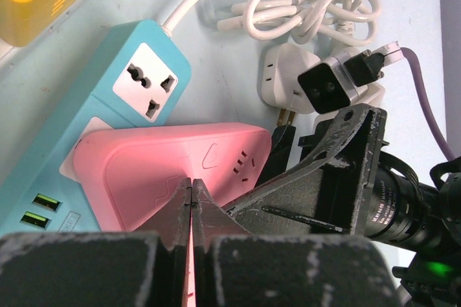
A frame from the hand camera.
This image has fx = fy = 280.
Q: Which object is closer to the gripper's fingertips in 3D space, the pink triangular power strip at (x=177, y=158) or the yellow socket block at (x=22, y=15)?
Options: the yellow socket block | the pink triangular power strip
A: the pink triangular power strip
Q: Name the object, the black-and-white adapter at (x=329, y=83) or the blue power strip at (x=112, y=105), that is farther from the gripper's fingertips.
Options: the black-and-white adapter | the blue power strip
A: the black-and-white adapter
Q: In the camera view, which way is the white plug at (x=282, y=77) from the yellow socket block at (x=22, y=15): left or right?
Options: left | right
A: right
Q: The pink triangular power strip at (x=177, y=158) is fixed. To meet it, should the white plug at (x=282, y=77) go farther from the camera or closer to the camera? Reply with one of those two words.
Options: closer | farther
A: closer
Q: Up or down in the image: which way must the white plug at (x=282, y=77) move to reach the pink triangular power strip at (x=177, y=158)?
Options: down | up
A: down
